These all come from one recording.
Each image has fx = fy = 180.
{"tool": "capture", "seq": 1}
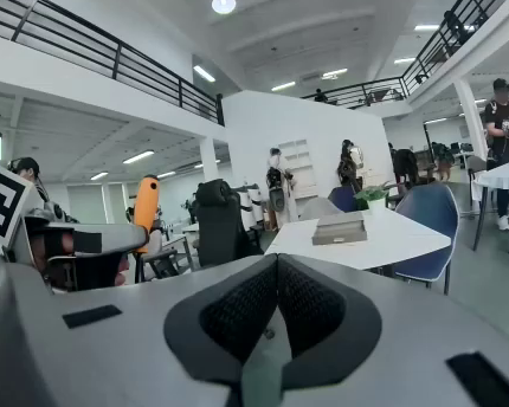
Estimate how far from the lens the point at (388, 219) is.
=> About 2.5 feet.
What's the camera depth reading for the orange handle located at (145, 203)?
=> About 0.7 feet.
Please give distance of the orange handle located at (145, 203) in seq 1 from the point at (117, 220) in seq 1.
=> About 27.7 feet.
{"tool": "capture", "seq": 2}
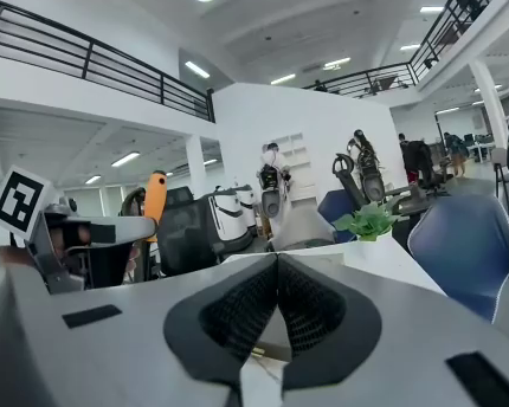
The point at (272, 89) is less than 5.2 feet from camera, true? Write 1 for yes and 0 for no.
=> 0
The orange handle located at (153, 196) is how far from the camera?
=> About 0.8 feet.
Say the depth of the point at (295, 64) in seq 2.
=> About 18.6 feet.
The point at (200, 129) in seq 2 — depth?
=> About 11.9 feet.
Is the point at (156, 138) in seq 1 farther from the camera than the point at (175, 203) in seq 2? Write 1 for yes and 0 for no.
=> 1
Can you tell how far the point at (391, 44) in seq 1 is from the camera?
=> About 10.6 feet.
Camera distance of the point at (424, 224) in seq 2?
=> About 1.9 feet.
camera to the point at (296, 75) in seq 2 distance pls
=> About 20.7 feet.
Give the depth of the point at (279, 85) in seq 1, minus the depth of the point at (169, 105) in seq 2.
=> 12.2 feet.
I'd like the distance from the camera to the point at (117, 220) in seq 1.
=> About 21.7 feet.
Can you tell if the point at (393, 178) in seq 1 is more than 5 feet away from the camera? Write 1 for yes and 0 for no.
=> 1
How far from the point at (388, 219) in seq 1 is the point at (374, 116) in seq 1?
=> About 12.3 feet.
